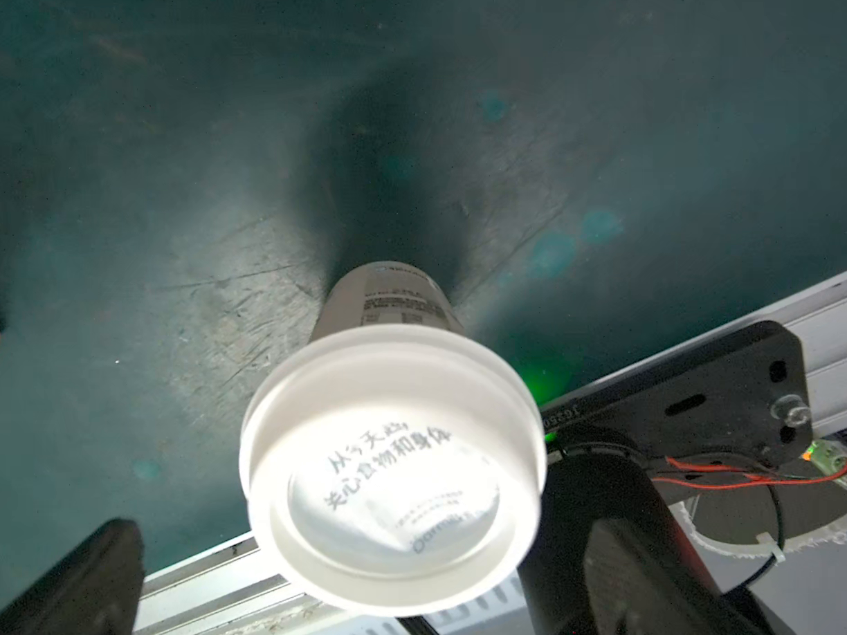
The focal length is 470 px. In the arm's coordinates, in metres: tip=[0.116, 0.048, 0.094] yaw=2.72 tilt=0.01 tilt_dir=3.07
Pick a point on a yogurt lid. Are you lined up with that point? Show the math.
Yogurt lid: pixel (390, 483)
Going straight down, the gripper lands at: (357, 322)
Error right in the picture ≈ 0.006 m
Error up in the picture ≈ 0.010 m (measured in the arm's xy plane; from this camera angle, the point appears below the landing spot)
Picture right, in the arm's axes = (cos(yaw), sin(yaw)) = (cos(2.72), sin(2.72)) = (-0.912, 0.409)
Picture up, in the arm's axes = (-sin(yaw), cos(yaw)) = (-0.409, -0.912)
Move = error right × picture right + error up × picture up = 0.006 × (-0.912, 0.409) + 0.010 × (-0.409, -0.912) = (-0.010, -0.007) m
Goal = tip + move = (0.116, 0.048) + (-0.010, -0.007) = (0.106, 0.041) m
Length of the move = √((-0.010)² + (-0.007)²) = 0.012 m
Lined up (within 0.02 m)? 0.012 < 0.02, so yes
